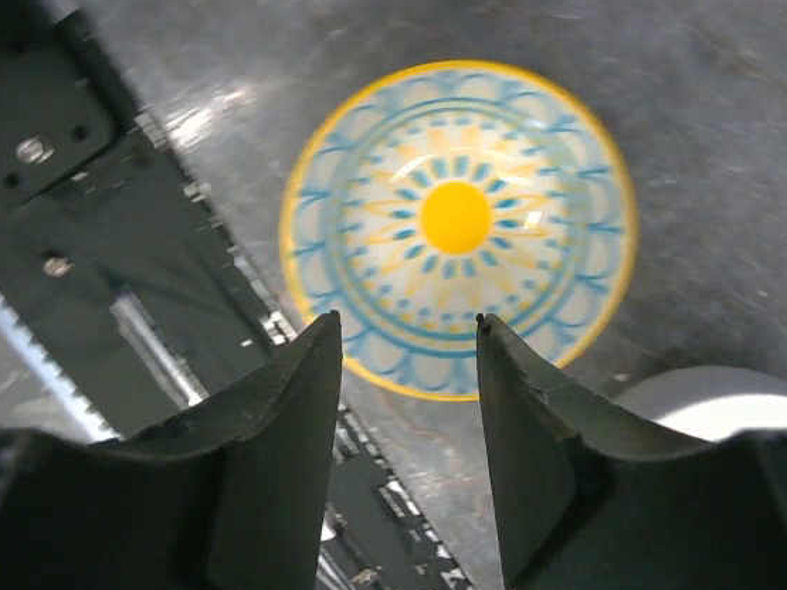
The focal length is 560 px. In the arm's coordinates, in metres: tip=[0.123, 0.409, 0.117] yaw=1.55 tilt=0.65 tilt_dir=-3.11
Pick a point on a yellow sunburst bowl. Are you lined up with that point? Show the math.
Yellow sunburst bowl: pixel (458, 219)
Spot straight below the gripper: (418, 256)
Offset right in the image ~ 0.017 m
Offset up in the image ~ 0.016 m
Image right, in the arm's axes = (cos(yaw), sin(yaw)) = (cos(1.55), sin(1.55)) = (0.021, 1.000)
Image up, in the arm's axes = (-sin(yaw), cos(yaw)) = (-1.000, 0.021)
Move = offset right * image right + offset up * image up = 0.017 * (0.021, 1.000) + 0.016 * (-1.000, 0.021) = (-0.016, 0.017) m
New position = tip + move = (0.123, 0.409) + (-0.016, 0.017) = (0.107, 0.426) m
Length of the move = sqrt((-0.016)**2 + 0.017**2) = 0.023 m
Lined up (within 0.02 m)? 0.023 >= 0.02, so no
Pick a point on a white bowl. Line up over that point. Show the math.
White bowl: pixel (735, 403)
Spot straight below the gripper: (418, 256)
Offset right in the image ~ 0.115 m
Offset up in the image ~ -0.042 m
Image right, in the arm's axes = (cos(yaw), sin(yaw)) = (cos(1.55), sin(1.55)) = (0.021, 1.000)
Image up, in the arm's axes = (-sin(yaw), cos(yaw)) = (-1.000, 0.021)
Move = offset right * image right + offset up * image up = 0.115 * (0.021, 1.000) + (-0.042) * (-1.000, 0.021) = (0.044, 0.114) m
New position = tip + move = (0.123, 0.409) + (0.044, 0.114) = (0.167, 0.523) m
Length of the move = sqrt(0.044**2 + 0.114**2) = 0.122 m
Lined up to begin with (within 0.02 m)? 0.122 >= 0.02, so no
